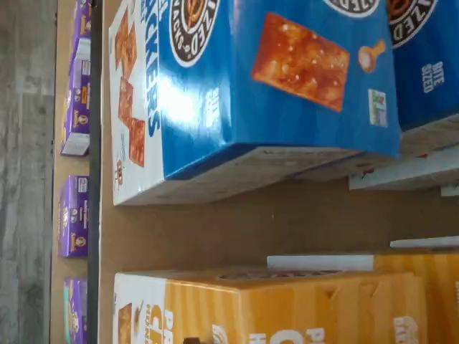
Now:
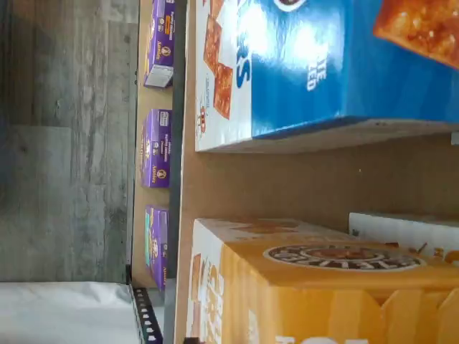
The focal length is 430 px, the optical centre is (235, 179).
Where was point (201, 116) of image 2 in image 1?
[118, 170]
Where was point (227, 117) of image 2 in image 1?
[142, 165]
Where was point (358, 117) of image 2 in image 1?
[246, 144]
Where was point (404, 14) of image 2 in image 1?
[274, 62]
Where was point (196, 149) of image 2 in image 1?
[115, 203]
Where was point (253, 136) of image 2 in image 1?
[165, 177]
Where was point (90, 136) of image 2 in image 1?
[2, 209]
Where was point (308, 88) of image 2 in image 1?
[207, 126]
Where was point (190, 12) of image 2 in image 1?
[104, 76]
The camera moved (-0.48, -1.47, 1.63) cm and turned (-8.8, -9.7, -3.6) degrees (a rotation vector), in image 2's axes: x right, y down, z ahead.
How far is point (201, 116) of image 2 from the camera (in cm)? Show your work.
In image 1: (118, 170)
Lens distortion: small
With the camera's turn undone = (118, 170) rotated by (8.8, 9.7, 3.6) degrees = (195, 99)
Parallax in y = 99 − 116 = -17 px
Pixels from centre = 99 − 179 = -80 px
Depth = (focal length × move down − pixels from centre × move ahead) / parallax = (430 × (-1.47) − (-80) × 1.63) / (-17) = (-632.1 − (-130.4)) / (-17) = -501.7 / (-17) = 29.5 cm
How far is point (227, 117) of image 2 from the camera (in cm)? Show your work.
In image 1: (142, 165)
Lens distortion: small
With the camera's turn undone = (142, 165) rotated by (8.8, 9.7, 3.6) degrees = (218, 95)
Parallax in y = 95 − 117 = -22 px
Pixels from centre = 95 − 179 = -84 px
Depth = (focal length × move down − pixels from centre × move ahead) / parallax = (430 × (-1.47) − (-84) × 1.63) / (-22) = (-632.1 − (-136.92)) / (-22) = -495.18 / (-22) = 22.5 cm
